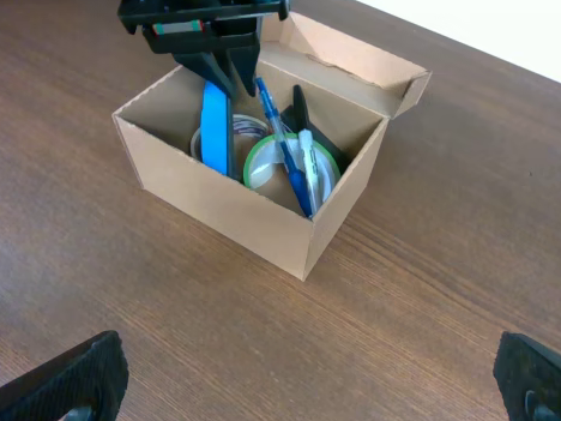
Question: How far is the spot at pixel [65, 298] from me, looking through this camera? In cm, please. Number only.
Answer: 34.8

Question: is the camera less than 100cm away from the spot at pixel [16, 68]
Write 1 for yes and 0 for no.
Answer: 1

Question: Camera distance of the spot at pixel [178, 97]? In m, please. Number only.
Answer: 0.377

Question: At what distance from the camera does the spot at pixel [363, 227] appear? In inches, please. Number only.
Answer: 15.4

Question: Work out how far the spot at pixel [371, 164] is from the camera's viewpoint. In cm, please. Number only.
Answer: 37.0

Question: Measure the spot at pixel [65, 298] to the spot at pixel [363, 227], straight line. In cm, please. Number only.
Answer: 27.8

